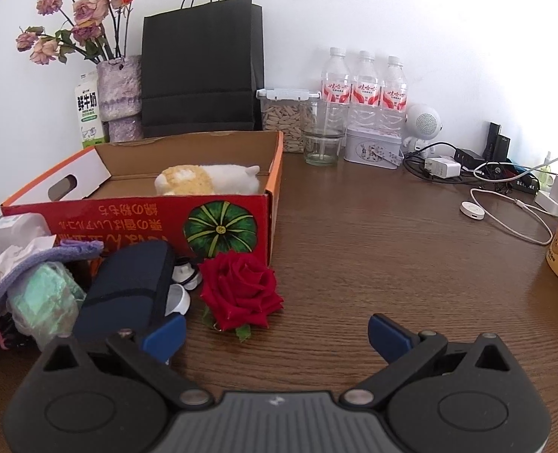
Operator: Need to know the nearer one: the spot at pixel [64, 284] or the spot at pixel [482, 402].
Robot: the spot at pixel [482, 402]
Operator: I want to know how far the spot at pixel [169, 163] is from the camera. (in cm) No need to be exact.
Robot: 42 cm
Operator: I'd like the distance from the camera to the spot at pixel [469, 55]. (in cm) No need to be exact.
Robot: 46 cm
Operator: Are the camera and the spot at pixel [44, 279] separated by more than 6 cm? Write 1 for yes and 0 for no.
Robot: 1
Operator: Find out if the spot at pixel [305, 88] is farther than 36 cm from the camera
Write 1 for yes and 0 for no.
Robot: 1
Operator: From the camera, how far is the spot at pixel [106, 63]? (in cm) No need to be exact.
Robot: 46 cm
